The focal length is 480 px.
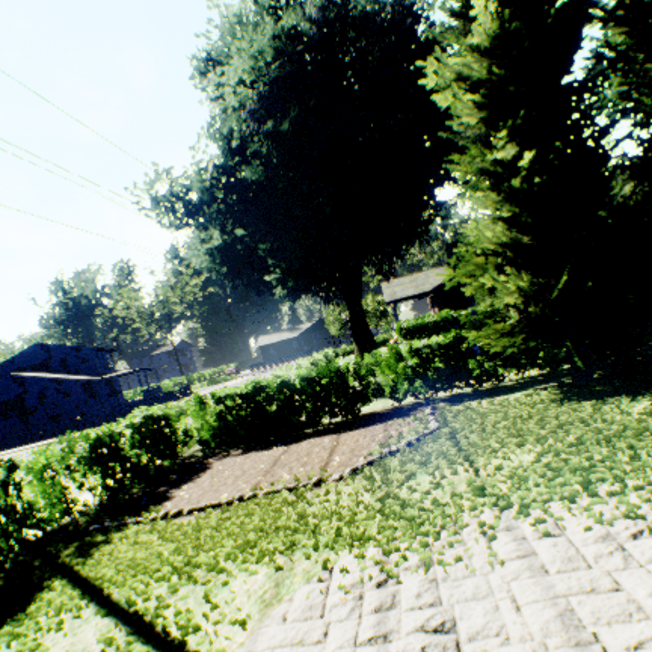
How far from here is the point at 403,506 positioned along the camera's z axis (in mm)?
6365

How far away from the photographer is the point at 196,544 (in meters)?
6.99

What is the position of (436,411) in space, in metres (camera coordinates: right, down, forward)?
(2.91, 2.30, 12.33)

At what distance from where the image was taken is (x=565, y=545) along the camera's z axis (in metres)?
4.42

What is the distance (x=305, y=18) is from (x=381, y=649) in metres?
27.9

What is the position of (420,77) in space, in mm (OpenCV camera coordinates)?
(5859, -14896, 31560)

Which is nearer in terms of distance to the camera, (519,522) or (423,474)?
(519,522)

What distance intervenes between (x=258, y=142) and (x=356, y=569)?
23439 mm

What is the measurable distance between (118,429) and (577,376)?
36.5 ft

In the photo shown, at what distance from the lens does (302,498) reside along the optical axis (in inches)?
309

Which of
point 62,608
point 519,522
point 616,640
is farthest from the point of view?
point 62,608

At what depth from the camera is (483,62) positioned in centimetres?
1074

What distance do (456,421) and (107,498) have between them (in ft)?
26.8

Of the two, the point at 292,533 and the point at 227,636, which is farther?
the point at 292,533

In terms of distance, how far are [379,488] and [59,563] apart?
5415 mm

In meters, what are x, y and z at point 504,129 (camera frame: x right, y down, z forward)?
(3.59, -3.83, 10.06)

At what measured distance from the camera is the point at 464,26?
1150 centimetres

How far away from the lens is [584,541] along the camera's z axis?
4.42 meters

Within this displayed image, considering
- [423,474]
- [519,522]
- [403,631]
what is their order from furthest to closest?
[423,474]
[519,522]
[403,631]

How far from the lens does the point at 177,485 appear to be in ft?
37.8

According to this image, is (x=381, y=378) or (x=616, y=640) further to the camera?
(x=381, y=378)

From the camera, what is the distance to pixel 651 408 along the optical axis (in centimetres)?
778

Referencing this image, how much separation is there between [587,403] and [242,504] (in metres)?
6.90
